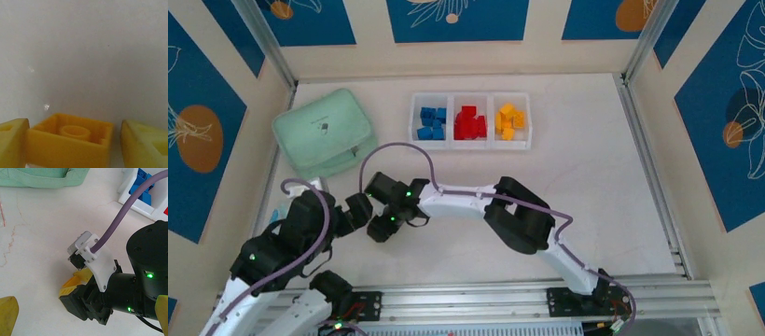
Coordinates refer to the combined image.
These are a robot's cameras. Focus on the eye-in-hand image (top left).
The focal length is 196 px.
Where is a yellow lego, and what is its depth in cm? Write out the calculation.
Position in the image: (69, 145)
Endpoints: (26, 137), (108, 152)
Apparent size = sqrt((108 - 26)^2 + (152 - 137)^2) = 83 px
Actual size: about 3.1 cm
Depth = focal length * actual size / apparent size = 196 * 3.1 / 83 = 7.3 cm
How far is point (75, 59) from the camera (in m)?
0.106
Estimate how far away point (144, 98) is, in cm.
9.5
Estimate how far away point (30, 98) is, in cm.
11.3
